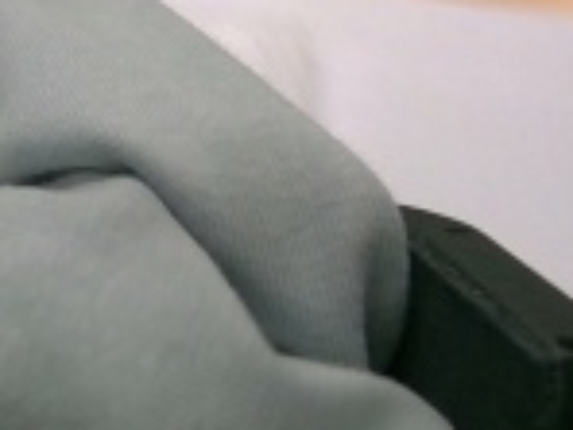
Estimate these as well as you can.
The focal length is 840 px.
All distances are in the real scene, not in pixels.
Point column 555, row 327 and point column 110, row 149 are 44 millimetres apart.
As the crow flies, point column 292, row 141 to point column 218, row 296 is 19 millimetres.
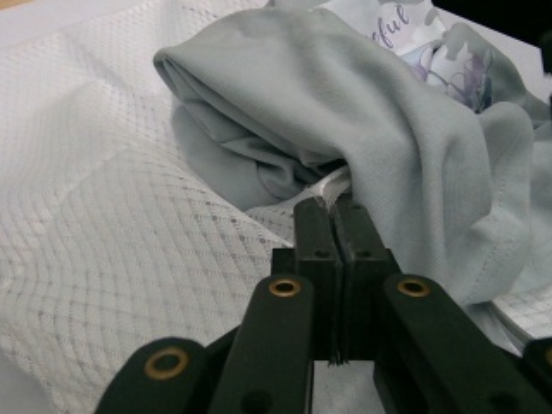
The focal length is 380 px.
Point column 340, row 173 and point column 342, row 42 are 55 millimetres apart.
As the crow flies, point column 130, row 263 to point column 118, row 397 is 134 millimetres.
